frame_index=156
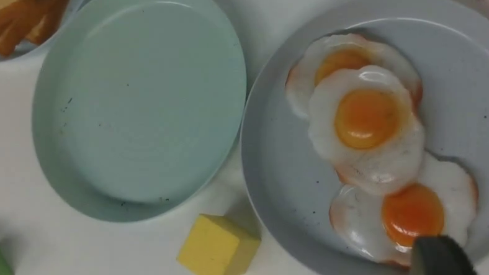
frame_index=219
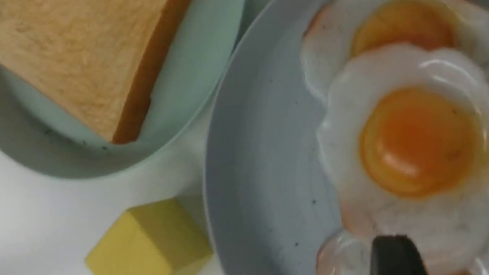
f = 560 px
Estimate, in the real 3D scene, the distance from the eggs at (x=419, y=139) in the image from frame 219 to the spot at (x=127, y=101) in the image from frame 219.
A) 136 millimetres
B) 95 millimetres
A)
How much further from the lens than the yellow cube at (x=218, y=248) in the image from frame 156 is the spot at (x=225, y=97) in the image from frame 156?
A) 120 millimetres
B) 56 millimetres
B)
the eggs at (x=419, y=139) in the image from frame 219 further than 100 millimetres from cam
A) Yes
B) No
A)
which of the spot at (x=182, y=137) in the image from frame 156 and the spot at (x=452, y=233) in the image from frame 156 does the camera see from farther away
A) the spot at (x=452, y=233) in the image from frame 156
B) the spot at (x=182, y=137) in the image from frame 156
B)
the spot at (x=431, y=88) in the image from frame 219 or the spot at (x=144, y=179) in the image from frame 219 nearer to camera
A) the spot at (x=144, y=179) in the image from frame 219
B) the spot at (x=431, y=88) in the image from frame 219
B)
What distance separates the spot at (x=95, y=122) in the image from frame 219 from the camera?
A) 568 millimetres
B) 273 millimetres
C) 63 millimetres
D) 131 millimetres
B)
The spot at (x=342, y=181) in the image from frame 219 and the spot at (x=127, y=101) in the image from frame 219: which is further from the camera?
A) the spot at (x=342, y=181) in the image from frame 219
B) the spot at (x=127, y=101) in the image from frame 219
B)
